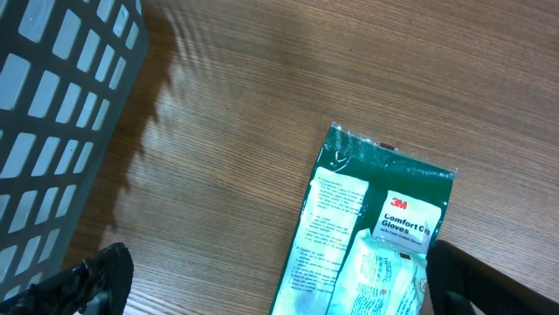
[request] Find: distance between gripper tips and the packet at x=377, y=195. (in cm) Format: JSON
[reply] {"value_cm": 20.1}
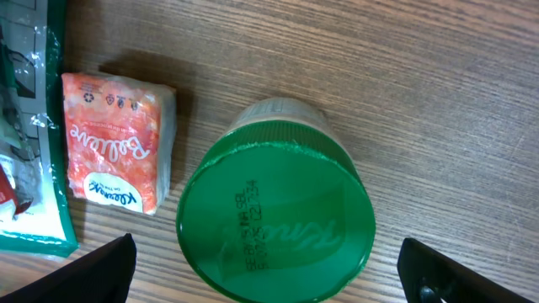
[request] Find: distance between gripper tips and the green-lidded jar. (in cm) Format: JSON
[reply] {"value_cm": 1.3}
